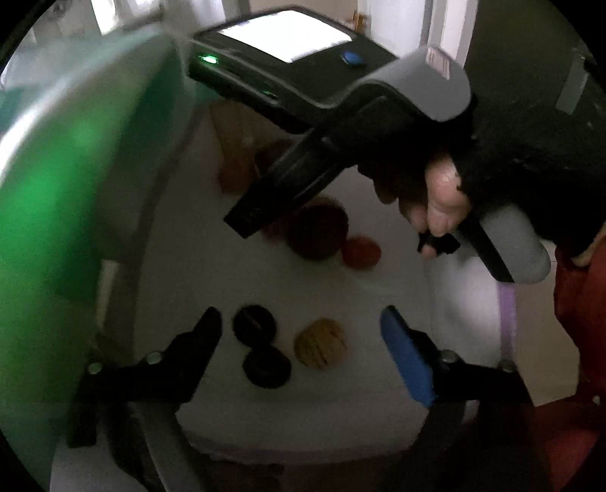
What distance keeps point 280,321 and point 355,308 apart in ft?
0.233

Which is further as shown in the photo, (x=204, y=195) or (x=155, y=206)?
(x=204, y=195)

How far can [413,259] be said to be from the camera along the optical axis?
23.1cm

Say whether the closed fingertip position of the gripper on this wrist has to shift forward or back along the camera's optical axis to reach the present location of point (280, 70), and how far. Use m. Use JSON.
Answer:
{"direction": "back", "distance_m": 0.074}

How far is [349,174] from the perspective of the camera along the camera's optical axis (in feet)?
0.939

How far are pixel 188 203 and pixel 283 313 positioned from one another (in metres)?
0.138

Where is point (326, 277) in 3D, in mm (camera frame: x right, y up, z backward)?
(23, -28, -228)

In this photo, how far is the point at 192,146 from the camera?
197 mm

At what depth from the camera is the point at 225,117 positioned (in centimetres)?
23.4

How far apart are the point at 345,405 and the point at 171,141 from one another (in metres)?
0.271

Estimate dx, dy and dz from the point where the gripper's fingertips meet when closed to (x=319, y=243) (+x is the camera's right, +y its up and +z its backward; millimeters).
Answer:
(15, 39, -78)

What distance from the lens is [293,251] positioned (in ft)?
0.792

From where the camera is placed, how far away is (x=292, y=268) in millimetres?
234

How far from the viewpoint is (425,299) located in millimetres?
211

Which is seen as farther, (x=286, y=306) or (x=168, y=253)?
(x=286, y=306)

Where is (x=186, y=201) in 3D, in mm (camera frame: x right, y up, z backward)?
(-108, 44, -196)

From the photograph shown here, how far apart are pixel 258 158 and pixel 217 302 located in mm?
170

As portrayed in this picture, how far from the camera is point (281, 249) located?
0.801ft

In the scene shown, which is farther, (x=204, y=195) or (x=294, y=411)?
(x=204, y=195)

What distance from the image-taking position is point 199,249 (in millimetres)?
216

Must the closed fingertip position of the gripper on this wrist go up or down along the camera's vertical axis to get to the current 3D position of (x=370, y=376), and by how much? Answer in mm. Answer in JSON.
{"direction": "down", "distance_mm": 80}

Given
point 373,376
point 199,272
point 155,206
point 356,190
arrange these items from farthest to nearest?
point 356,190 > point 199,272 > point 373,376 > point 155,206

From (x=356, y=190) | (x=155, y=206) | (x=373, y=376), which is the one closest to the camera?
(x=155, y=206)

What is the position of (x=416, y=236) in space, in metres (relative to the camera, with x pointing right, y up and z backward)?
(0.129, 0.014, -0.243)

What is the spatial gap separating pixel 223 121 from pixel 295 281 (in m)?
0.204

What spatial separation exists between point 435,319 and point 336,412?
0.131 meters

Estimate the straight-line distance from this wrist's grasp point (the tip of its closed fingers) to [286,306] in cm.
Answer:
9.0
